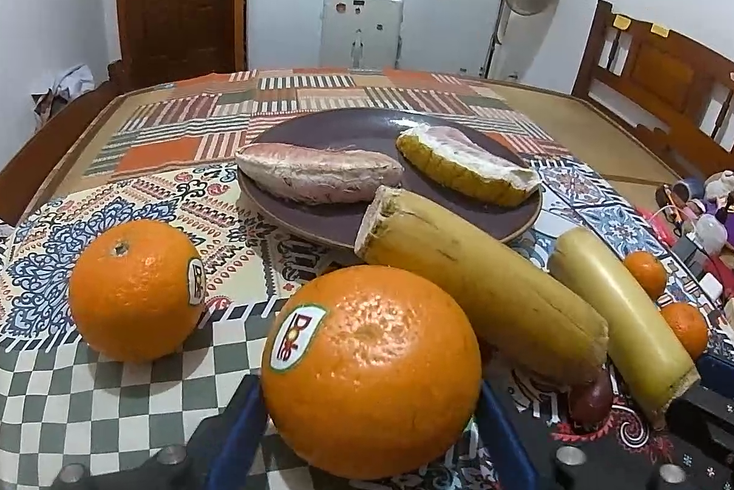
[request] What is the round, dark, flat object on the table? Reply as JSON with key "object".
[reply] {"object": "plate"}
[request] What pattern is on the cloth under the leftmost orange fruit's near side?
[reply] Checkered
[request] gripper aperture needed for the large orange at (372, 374)? Measure in mm. No need to be exact.
[reply] 62 mm
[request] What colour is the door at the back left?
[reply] Brown
